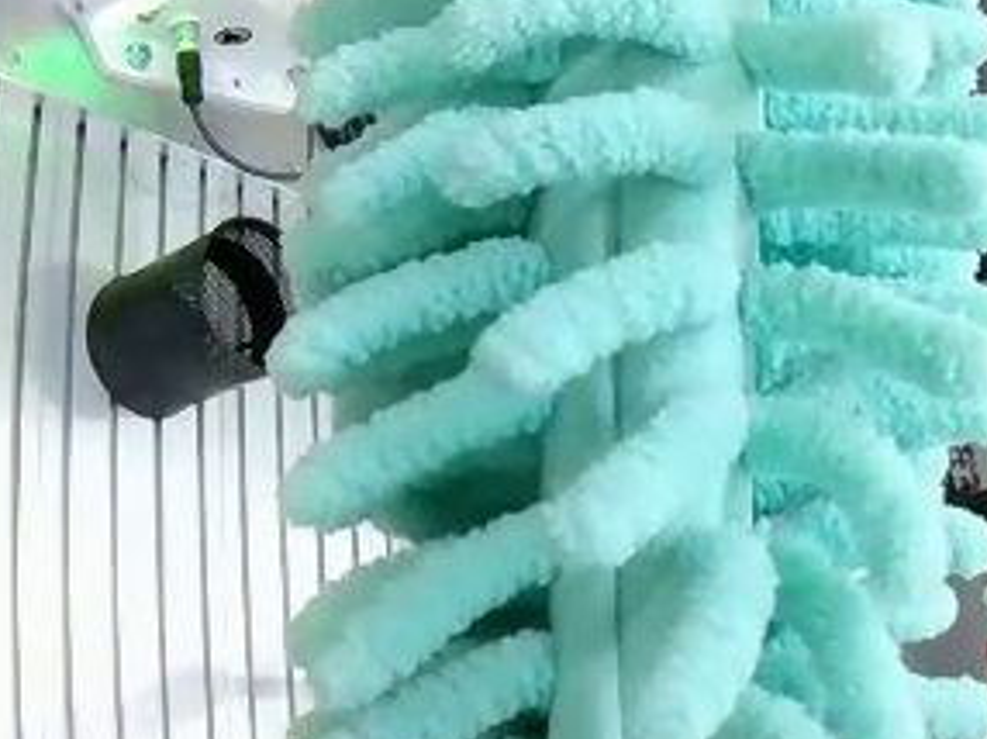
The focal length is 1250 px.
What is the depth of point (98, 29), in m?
0.651
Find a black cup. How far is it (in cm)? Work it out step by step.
Location: (184, 329)
Edges: (163, 257), (233, 389)
Span in the image = sqrt((233 - 163)^2 + (389 - 257)^2) = 149 px
Physical span: about 7.7 cm
Depth = focal length * physical span / span in the image = 1250 * 7.7 / 149 = 64.6 cm
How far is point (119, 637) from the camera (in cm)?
60.8
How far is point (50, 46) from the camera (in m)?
0.636
